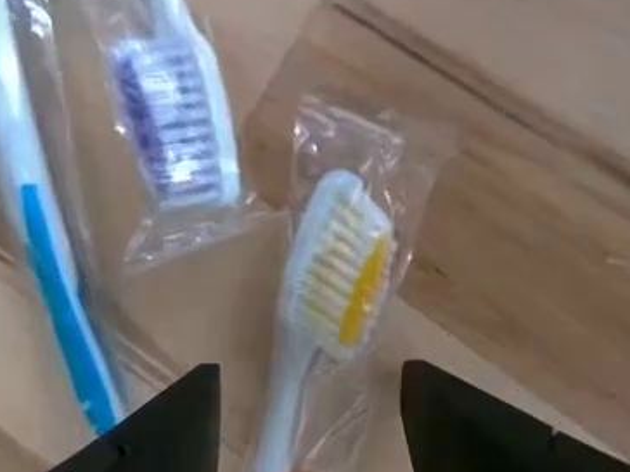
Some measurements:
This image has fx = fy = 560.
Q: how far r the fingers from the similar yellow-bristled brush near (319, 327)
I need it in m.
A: 0.012
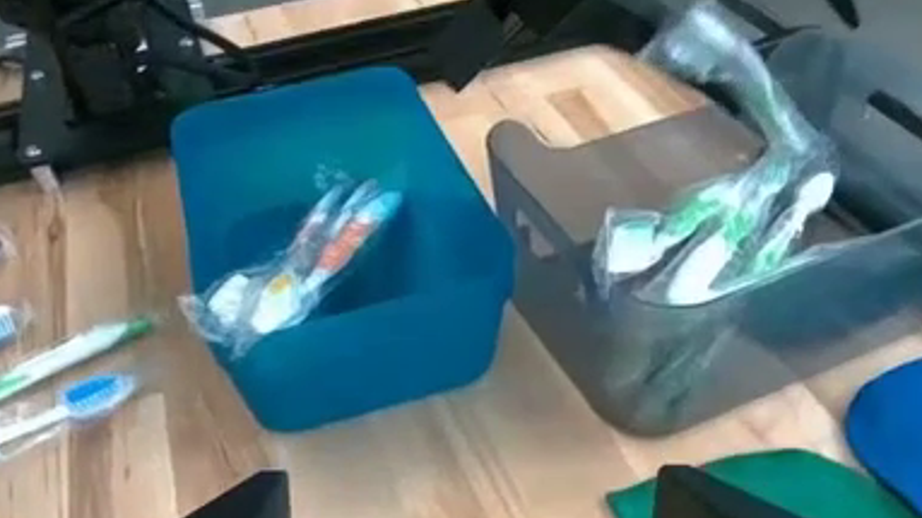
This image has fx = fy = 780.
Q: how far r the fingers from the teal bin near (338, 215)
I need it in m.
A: 0.300
